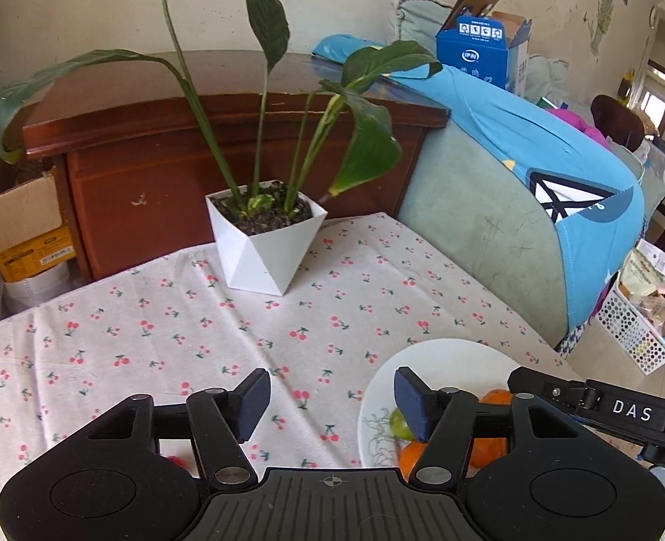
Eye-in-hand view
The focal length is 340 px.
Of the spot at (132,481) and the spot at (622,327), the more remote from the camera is the spot at (622,327).
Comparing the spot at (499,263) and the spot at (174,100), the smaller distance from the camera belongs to the spot at (174,100).
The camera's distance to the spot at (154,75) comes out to 29.2cm.
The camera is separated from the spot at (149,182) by 27.2cm.
